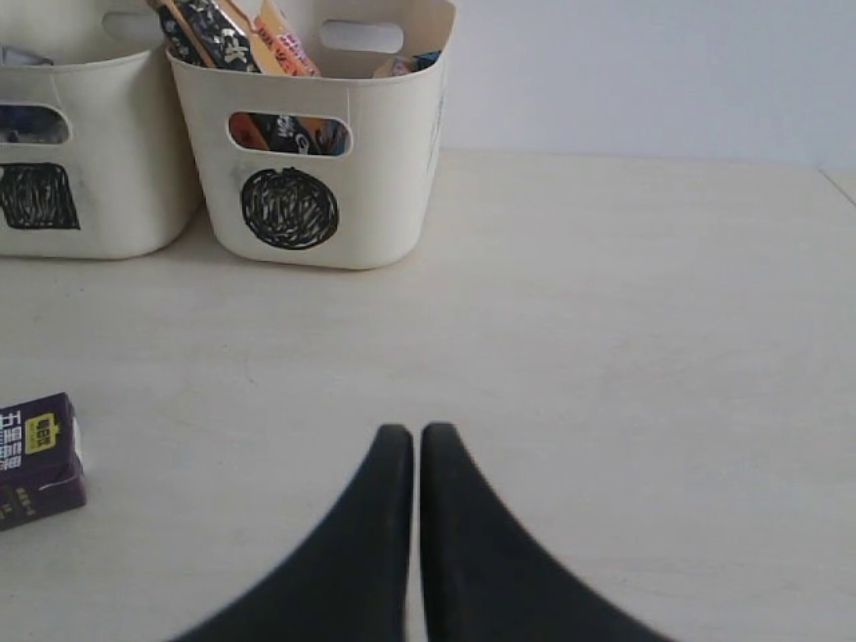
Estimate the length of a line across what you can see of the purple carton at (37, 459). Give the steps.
True span ≈ 5.5 cm
Opposite edges: (31, 402), (43, 516)
Apparent span = √((43 − 31)² + (516 − 402)²) = 115 px
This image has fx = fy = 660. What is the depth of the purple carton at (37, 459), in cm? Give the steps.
Depth = focal length × true span / apparent span = 660 × 5.5 / 115 = 31.6 cm
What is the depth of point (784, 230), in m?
0.55
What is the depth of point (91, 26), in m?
0.61
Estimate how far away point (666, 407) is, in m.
0.38
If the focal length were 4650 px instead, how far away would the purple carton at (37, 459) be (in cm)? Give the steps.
Depth = focal length × true span / apparent span = 4650 × 5.5 / 115 = 222.4 cm
